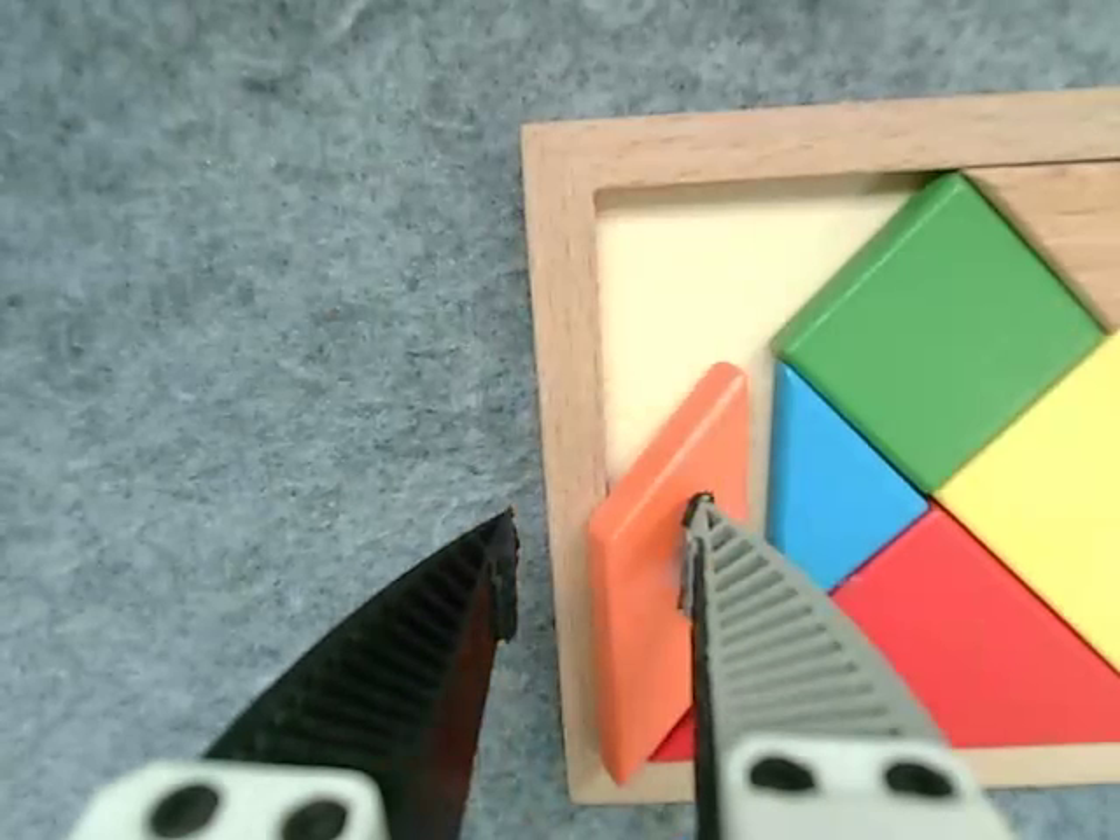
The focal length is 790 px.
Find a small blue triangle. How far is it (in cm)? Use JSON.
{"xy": [837, 492], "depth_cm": 12.6}
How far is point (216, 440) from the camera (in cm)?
13.6
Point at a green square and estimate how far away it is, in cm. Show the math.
Position in the image: (942, 326)
Opposite edges: (859, 252), (1013, 422)
Span in pixels = √((1013 - 859)² + (422 - 252)²) = 229 px
Physical span ≈ 3.6 cm
Distance = focal length × physical span / span in pixels = 790 × 3.6 / 229 = 12.4 cm
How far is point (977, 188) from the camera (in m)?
0.113
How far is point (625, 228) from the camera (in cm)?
12.1
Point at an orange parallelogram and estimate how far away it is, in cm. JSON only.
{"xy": [657, 578], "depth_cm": 13.0}
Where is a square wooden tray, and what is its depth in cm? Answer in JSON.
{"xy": [560, 350], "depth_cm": 12.2}
